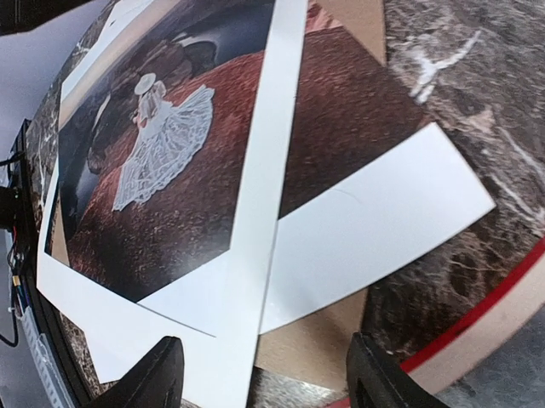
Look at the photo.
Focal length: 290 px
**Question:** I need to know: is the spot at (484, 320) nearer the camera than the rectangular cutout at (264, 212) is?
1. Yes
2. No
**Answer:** 1.

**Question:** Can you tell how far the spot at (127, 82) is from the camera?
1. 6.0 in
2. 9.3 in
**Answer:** 2.

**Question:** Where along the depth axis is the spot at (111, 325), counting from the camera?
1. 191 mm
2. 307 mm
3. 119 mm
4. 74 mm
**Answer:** 1.

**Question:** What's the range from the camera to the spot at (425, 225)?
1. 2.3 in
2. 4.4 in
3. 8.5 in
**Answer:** 2.

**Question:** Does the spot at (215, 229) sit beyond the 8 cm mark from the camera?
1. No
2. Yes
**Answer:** 2.

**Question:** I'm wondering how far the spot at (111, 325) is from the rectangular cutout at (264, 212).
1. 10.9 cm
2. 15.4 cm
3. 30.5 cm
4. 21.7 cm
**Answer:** 2.

